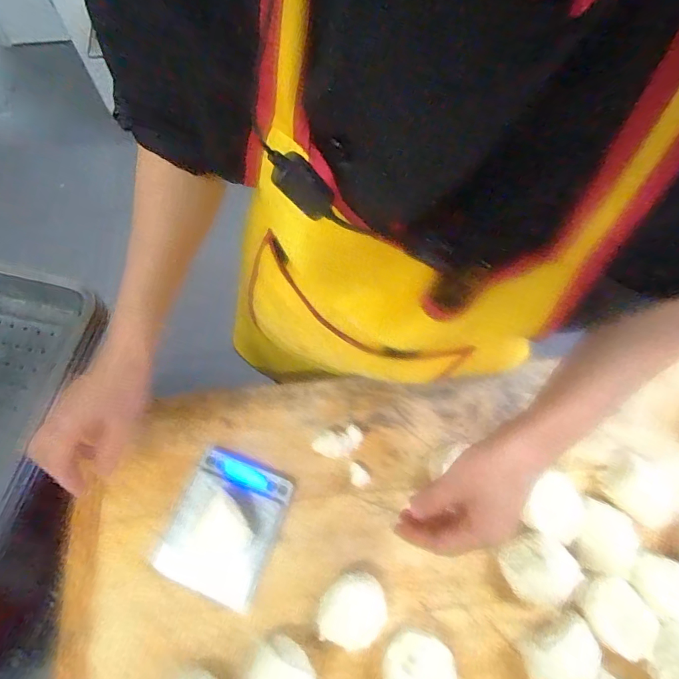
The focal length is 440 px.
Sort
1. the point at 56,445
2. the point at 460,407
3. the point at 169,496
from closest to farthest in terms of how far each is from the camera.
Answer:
the point at 56,445, the point at 169,496, the point at 460,407

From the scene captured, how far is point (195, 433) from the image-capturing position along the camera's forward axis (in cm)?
49.6

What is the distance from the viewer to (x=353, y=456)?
0.49 m

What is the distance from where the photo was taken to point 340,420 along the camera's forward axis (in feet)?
1.67

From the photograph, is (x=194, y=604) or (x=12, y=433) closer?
(x=194, y=604)

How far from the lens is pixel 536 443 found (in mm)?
313

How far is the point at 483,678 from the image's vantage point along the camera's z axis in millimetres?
418

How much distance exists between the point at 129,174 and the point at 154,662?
2.19 metres

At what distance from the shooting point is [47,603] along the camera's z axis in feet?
1.55

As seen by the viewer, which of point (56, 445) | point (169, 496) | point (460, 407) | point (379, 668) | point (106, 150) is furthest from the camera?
point (106, 150)

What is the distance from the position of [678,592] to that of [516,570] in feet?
0.47

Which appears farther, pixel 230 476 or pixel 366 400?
pixel 366 400

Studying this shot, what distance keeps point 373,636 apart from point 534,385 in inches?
12.83

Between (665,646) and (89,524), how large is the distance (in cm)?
56.3

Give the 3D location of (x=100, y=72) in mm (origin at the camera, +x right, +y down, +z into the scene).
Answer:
(-806, -899, 1422)

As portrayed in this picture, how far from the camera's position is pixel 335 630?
0.41 m

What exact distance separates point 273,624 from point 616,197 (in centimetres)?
45.0

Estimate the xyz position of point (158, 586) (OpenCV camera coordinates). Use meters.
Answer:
(-0.181, 0.246, 0.436)

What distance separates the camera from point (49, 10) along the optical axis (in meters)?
1.92

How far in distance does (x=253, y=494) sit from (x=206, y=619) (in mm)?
119

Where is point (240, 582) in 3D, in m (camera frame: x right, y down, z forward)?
(-0.097, 0.236, 0.429)

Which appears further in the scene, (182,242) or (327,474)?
(327,474)

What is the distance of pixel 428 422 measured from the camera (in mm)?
521
